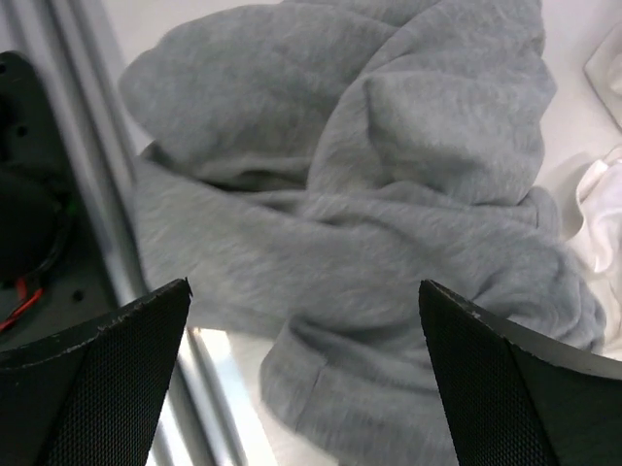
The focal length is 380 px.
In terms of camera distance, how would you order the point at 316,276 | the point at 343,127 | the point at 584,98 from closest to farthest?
the point at 343,127 < the point at 316,276 < the point at 584,98

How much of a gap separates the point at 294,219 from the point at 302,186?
0.033 metres

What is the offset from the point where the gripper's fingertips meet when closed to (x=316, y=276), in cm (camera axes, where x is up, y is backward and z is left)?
(0.2, -2.6, -0.6)

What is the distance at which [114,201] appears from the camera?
0.225m

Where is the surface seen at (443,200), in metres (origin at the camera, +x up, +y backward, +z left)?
(0.015, -0.159, -0.055)

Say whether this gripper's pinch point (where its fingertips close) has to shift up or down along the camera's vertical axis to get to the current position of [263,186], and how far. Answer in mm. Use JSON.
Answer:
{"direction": "up", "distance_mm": 44}

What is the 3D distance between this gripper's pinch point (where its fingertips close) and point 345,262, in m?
0.027

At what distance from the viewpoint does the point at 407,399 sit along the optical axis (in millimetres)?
168

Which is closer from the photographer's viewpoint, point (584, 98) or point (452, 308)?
point (452, 308)

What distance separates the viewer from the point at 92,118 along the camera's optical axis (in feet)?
0.754

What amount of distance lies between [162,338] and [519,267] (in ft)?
0.461

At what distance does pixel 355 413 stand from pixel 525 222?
0.110m

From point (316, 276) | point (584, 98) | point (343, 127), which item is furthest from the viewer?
point (584, 98)

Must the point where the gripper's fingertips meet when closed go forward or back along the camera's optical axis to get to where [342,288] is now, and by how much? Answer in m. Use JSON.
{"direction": "forward", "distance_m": 0.028}

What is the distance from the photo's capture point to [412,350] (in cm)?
17.3

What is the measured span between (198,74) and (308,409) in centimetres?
16.0

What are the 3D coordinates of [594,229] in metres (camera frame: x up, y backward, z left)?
(0.003, -0.189, -0.142)

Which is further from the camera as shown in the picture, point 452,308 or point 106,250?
point 106,250

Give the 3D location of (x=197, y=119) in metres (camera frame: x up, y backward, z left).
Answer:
(0.056, -0.182, 0.054)

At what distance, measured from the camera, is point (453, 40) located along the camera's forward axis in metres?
0.166

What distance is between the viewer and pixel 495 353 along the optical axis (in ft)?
0.298

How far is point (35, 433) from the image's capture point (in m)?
0.067

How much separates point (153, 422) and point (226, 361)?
96 millimetres

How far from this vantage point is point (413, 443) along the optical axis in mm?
162

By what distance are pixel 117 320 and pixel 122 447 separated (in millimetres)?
33

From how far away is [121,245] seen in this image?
221 millimetres
